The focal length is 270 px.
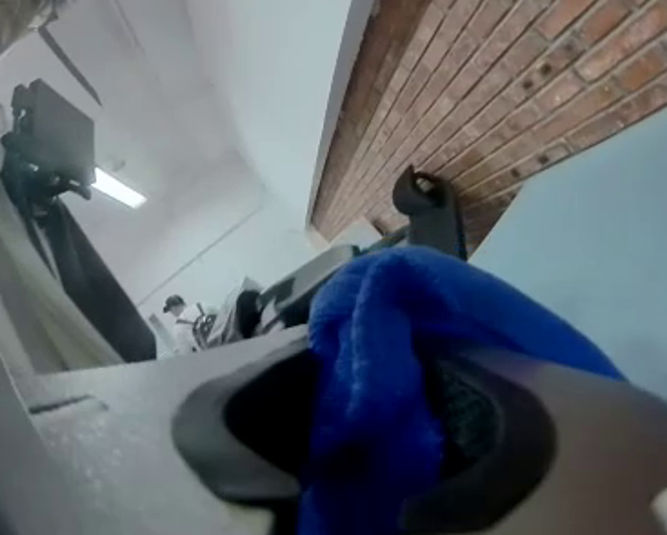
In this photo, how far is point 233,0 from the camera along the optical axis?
875 mm

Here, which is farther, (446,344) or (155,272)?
(155,272)

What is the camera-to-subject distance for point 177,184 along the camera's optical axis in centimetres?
367.0

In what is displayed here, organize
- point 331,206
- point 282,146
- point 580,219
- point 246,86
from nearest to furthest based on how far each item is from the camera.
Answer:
point 580,219
point 246,86
point 282,146
point 331,206

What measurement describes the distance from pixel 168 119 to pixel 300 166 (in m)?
1.83

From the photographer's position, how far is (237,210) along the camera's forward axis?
3.77 metres

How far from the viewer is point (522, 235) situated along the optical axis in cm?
48.3

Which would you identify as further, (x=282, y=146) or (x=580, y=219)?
(x=282, y=146)

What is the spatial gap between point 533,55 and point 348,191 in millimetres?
1519

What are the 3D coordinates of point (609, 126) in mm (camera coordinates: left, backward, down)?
(-580, -357, -257)

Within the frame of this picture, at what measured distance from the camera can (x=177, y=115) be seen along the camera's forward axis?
2.47 meters

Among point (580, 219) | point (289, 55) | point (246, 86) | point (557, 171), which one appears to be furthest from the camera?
point (246, 86)

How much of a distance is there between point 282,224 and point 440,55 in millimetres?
3377

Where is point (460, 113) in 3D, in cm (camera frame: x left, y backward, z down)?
(-37.2, -66.2, -43.6)

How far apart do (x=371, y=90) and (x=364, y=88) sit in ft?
0.14

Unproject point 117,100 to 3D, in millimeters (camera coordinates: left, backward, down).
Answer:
(1945, -1810, -1287)

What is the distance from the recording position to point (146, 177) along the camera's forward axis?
3.07 meters

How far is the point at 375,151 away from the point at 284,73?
565 millimetres

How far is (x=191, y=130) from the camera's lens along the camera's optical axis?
111.58 inches

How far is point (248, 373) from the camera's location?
0.08 metres

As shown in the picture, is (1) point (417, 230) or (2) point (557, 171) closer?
(2) point (557, 171)

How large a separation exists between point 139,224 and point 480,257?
4.42 meters

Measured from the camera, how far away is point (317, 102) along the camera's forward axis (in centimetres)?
101.1
